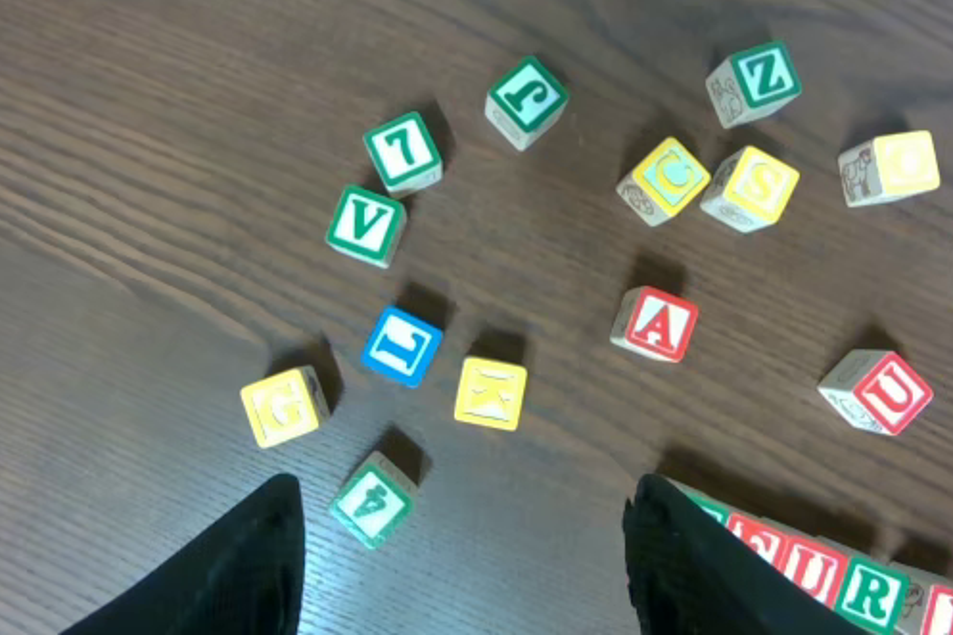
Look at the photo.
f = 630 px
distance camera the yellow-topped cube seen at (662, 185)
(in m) 0.303 meters
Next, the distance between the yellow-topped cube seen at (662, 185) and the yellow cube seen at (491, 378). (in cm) 12.5 centimeters
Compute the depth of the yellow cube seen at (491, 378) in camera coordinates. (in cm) 29.5 centimeters
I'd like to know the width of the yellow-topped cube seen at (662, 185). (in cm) 3.8 centimeters
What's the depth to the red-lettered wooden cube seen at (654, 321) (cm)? 29.9 centimeters
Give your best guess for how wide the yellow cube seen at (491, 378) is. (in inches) 1.2 inches
